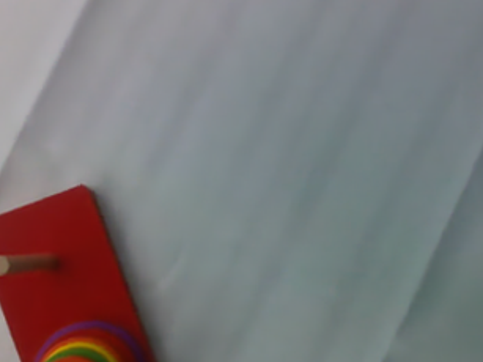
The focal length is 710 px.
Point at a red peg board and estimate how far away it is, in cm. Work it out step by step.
Location: (68, 295)
Edges: (16, 345), (131, 302)
Apparent size = √((131 − 16)² + (345 − 302)²) = 123 px
Physical size ≈ 5.8 cm
Distance from the camera = focal length × physical size ÷ apparent size = 710 × 5.8 ÷ 123 = 33.5 cm
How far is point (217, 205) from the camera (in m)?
0.36
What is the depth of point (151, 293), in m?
0.36
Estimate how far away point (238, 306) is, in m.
0.36
